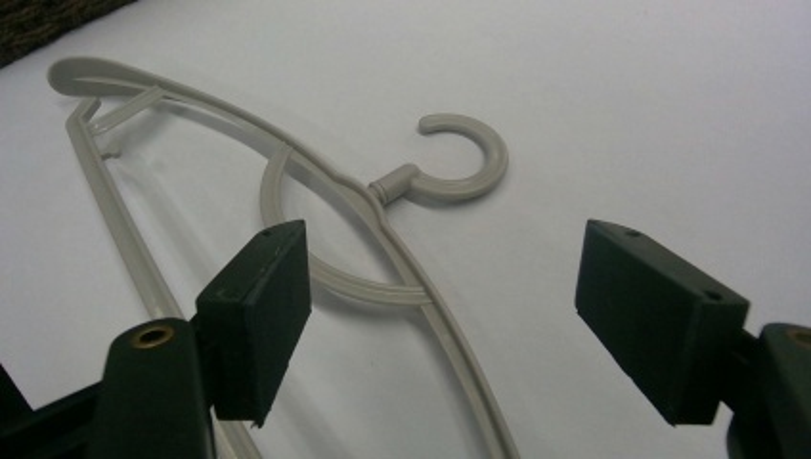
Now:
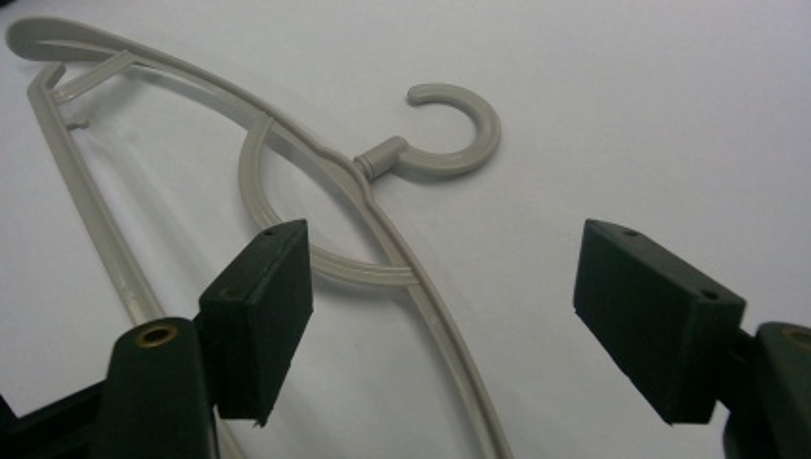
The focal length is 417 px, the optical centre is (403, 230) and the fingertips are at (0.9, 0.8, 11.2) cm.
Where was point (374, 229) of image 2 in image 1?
[388, 250]
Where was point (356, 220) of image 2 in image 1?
[371, 243]
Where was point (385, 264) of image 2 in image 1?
[399, 284]
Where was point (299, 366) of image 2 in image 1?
[315, 383]
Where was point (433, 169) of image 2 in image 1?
[444, 194]
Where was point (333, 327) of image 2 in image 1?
[349, 346]
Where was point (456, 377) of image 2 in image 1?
[468, 393]
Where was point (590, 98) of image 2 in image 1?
[593, 126]
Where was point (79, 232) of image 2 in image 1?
[110, 254]
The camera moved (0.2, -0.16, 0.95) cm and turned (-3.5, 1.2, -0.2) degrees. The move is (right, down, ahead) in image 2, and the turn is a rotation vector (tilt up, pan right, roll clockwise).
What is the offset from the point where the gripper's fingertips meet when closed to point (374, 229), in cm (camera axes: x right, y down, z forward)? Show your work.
Match in image 1: (388, 250)
Lens distortion: small
Without the rotation = (388, 250) rotated by (3.5, -1.2, 0.2) degrees = (379, 224)
Parallax in x = 379 - 374 = 5 px, too small to triangulate
Depth ~ 19.2 cm
Right of the camera = (x - centre x) * depth / focal length = (374 - 403) * 19.2 / 417 = -1.3 cm
Down from the camera = (y - centre y) * depth / focal length = (229 - 230) * 19.2 / 417 = 0.0 cm
Offset = (right, down, depth) - fingertips = (-1.3, 0.0, 19.2) - (0.9, 0.8, 11.2) = (-2.2, -0.8, 8.0) cm
Between the fingers? no
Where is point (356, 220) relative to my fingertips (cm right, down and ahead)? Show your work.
Match in image 1: (371, 243)
Lens distortion: small
Without the rotation = (371, 243) rotated by (3.5, -1.2, 0.2) degrees = (362, 217)
Parallax in x = 362 - 356 = 6 px, too small to triangulate
Depth ~ 19.7 cm
Right of the camera = (x - centre x) * depth / focal length = (356 - 403) * 19.7 / 417 = -2.2 cm
Down from the camera = (y - centre y) * depth / focal length = (220 - 230) * 19.7 / 417 = -0.5 cm
Offset = (right, down, depth) - fingertips = (-2.2, -0.5, 19.7) - (0.9, 0.8, 11.2) = (-3.1, -1.3, 8.5) cm
Between the fingers? no
